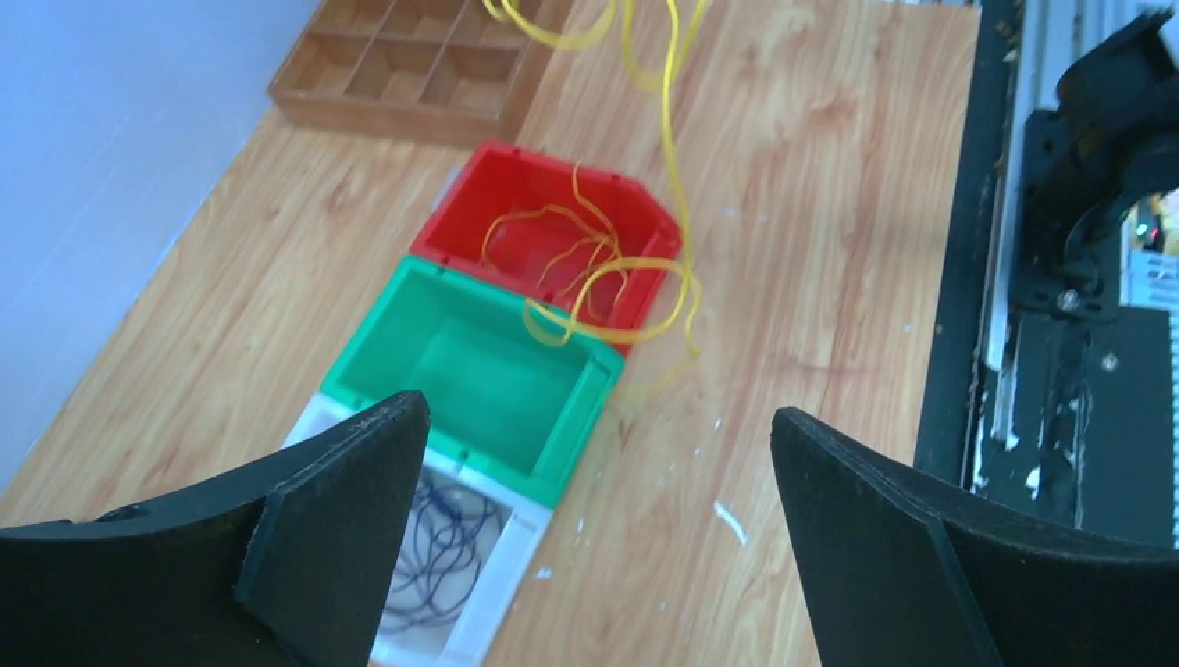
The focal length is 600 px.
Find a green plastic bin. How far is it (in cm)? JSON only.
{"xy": [444, 343], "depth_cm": 50.9}
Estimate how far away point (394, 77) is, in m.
0.649
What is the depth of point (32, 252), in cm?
49.3
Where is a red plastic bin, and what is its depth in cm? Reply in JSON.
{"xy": [513, 181], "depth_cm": 51.1}
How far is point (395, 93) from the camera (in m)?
0.640
